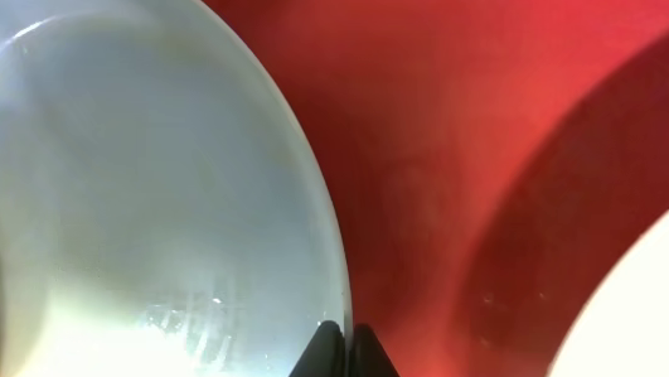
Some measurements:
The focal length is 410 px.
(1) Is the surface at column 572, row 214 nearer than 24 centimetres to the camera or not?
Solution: Yes
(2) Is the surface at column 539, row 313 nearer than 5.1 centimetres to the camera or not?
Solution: No
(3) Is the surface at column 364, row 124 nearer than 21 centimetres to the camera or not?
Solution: Yes
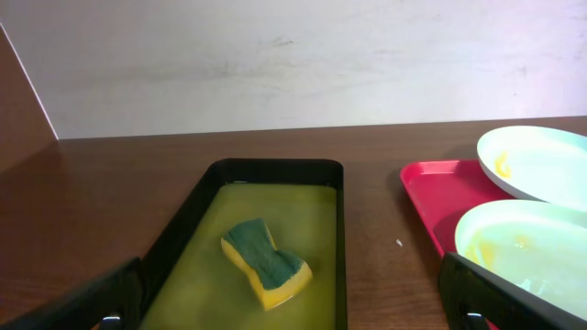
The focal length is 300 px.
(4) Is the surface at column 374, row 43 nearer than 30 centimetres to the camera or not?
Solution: No
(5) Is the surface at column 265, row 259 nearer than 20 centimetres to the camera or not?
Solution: No
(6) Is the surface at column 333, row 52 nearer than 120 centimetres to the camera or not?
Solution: Yes
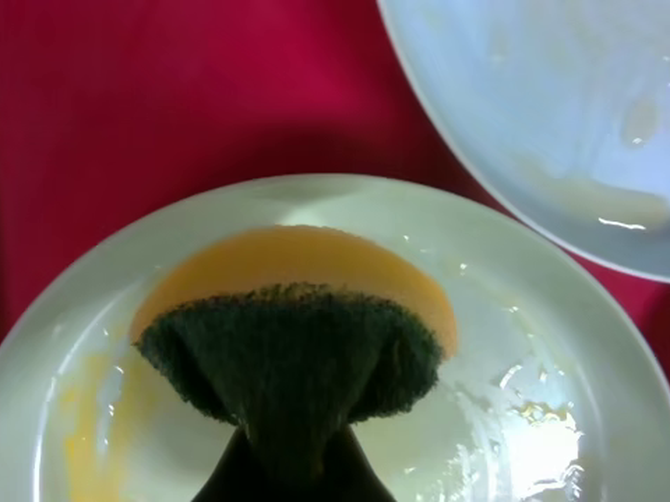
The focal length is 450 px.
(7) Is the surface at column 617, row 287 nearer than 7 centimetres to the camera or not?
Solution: No
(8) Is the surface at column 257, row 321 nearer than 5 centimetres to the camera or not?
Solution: No
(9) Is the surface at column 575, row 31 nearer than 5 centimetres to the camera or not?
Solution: No
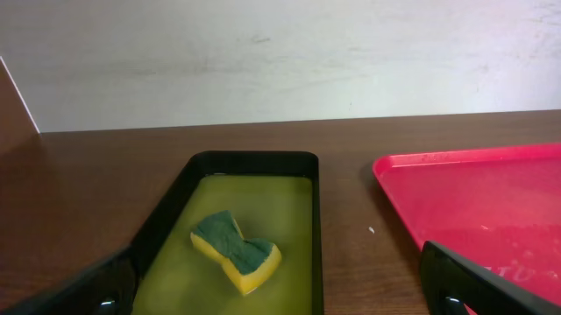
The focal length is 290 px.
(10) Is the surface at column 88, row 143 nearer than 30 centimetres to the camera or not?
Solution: No
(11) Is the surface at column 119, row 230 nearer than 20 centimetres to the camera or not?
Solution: No
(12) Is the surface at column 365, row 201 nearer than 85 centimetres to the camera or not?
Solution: Yes
